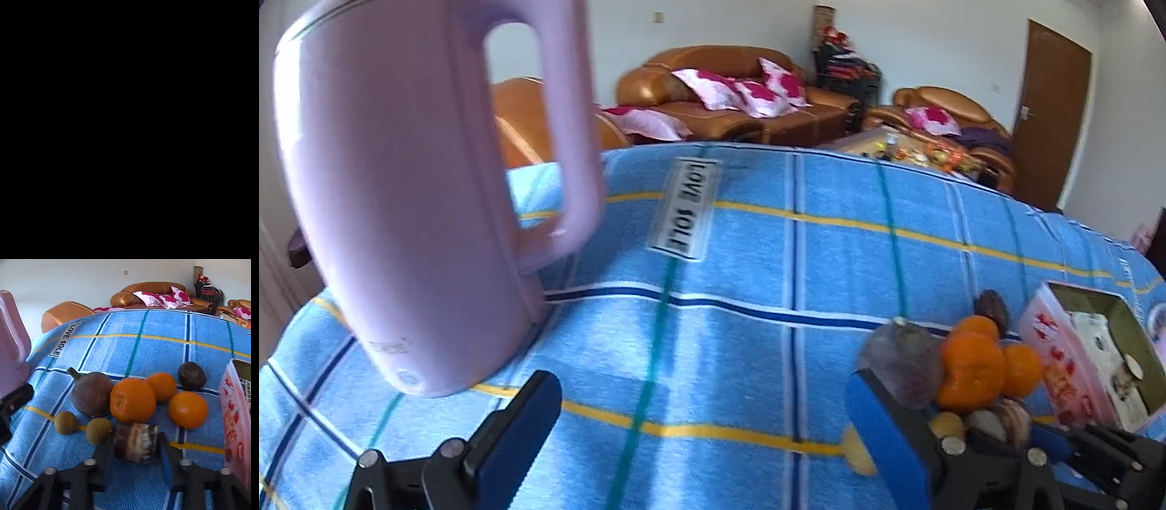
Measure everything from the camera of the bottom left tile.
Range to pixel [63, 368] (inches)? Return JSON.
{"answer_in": 8.6}
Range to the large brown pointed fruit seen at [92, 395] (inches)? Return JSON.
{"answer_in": 5.1}
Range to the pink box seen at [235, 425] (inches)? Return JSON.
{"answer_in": 3.5}
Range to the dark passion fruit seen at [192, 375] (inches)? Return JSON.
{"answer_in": 5.8}
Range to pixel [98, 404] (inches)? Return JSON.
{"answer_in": 5.2}
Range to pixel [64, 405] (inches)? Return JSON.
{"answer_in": 6.6}
